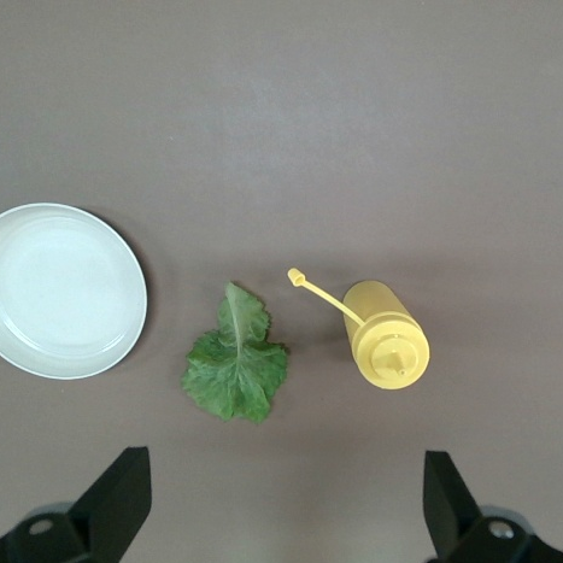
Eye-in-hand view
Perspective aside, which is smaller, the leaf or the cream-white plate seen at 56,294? The leaf.
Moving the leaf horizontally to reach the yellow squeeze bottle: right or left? Right.
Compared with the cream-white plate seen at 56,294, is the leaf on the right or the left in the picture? Right.
